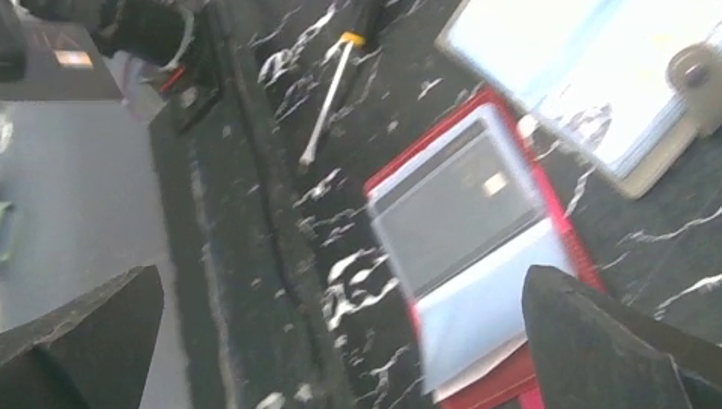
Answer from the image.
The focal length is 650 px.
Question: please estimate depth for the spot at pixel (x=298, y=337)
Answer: Maybe 44.4 centimetres.

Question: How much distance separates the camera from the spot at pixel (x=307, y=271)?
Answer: Estimated at 45.1 centimetres.

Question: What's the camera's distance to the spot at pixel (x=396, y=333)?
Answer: Looks like 38.5 centimetres.

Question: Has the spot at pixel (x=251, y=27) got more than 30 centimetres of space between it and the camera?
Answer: Yep

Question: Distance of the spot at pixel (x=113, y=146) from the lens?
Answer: The depth is 70.8 centimetres.

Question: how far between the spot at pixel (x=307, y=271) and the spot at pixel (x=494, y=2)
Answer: Approximately 21.3 centimetres.

